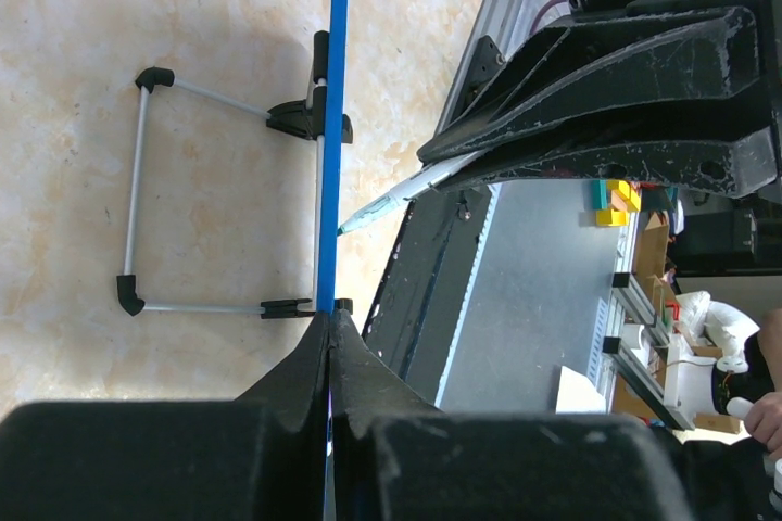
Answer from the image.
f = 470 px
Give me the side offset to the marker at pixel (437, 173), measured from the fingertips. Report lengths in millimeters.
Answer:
Around 48 millimeters to the right.
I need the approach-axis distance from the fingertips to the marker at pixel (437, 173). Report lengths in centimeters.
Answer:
Approximately 8.8 centimeters.
